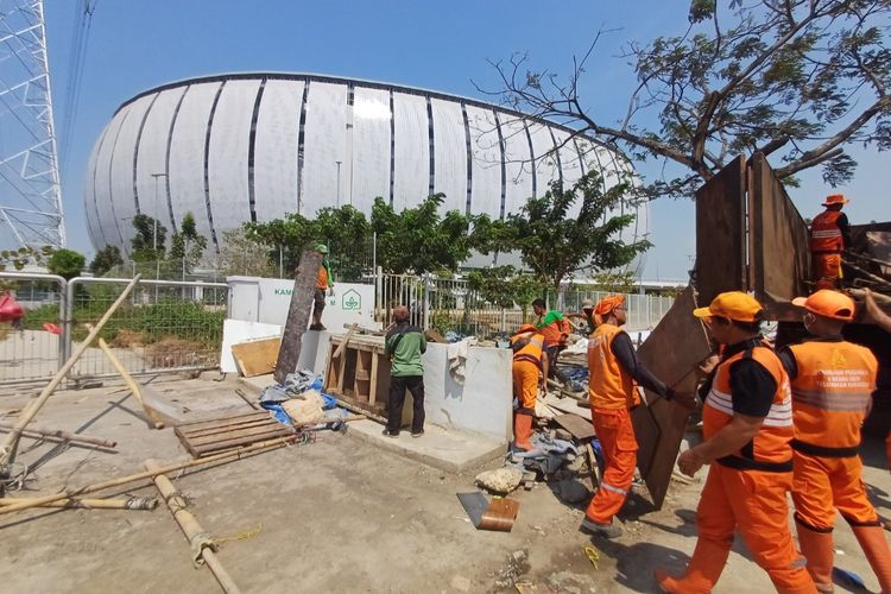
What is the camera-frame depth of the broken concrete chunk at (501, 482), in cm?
390.6
